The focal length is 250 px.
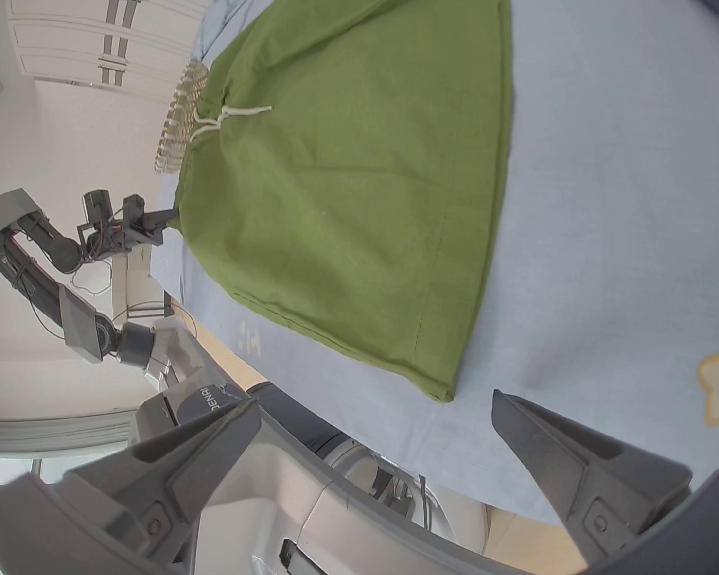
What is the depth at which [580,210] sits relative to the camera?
75 mm

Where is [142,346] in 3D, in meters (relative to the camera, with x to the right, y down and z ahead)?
(-0.411, 0.114, 0.384)

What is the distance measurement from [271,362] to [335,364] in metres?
0.085

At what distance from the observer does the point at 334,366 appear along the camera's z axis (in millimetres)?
166

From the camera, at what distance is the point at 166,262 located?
0.639 meters

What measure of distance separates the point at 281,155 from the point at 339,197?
85 millimetres

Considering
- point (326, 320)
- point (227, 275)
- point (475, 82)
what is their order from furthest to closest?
point (227, 275) > point (326, 320) > point (475, 82)

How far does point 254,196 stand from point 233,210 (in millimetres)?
43

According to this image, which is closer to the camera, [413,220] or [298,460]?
[413,220]

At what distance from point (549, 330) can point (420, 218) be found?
3.05 inches

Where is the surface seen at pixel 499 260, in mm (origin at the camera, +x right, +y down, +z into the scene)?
(60, -11, 99)

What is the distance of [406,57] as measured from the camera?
0.121 meters

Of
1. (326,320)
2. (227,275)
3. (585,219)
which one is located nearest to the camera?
(585,219)

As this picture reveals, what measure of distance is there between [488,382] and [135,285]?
3.735 metres

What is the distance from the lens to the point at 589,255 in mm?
74

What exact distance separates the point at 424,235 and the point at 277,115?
0.685 feet

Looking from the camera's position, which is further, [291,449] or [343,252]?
[291,449]

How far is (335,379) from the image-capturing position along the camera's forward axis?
0.542 feet

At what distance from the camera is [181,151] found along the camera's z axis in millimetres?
402

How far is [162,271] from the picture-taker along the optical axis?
70.0cm

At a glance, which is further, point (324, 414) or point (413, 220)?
point (324, 414)

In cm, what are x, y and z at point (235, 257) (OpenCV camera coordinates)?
(-11.4, -2.7, 21.8)

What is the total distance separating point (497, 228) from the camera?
0.098 meters
